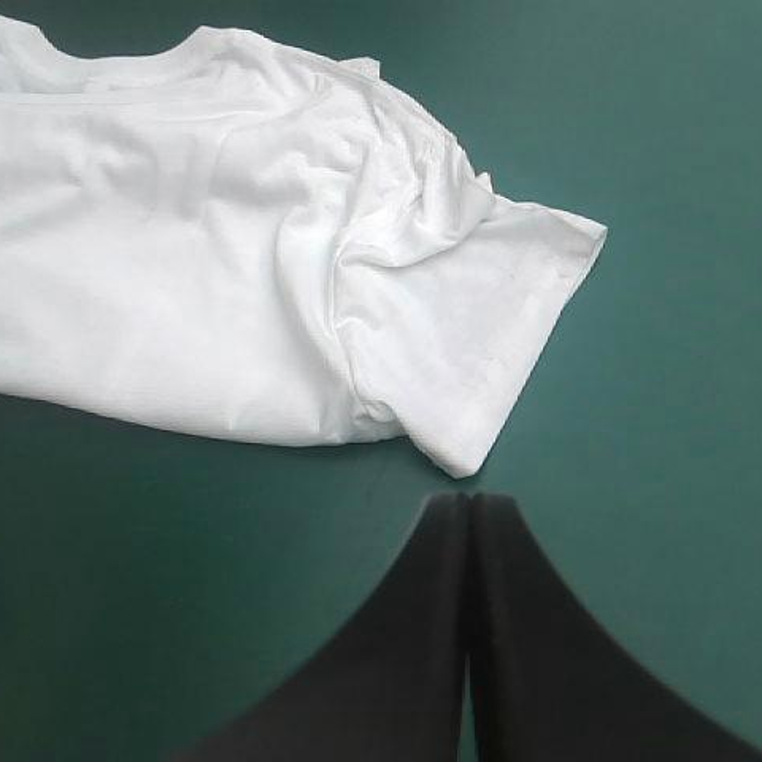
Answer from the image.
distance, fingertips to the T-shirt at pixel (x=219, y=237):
15.8 inches
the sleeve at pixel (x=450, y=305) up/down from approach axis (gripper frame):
2.8 inches down
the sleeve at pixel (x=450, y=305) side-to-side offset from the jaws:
0.3 inches to the left
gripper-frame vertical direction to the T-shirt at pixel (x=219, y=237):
down
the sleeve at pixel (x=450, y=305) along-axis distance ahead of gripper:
13.4 inches
